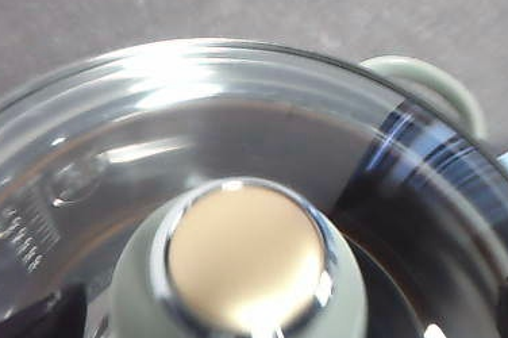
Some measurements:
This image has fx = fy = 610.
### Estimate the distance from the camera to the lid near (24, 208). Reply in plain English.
In camera coordinates, the lid near (24, 208) has a depth of 22.2cm.

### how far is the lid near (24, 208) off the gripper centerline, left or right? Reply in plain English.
The lateral offset of the lid near (24, 208) from the gripper fingertips is 9.7cm left.

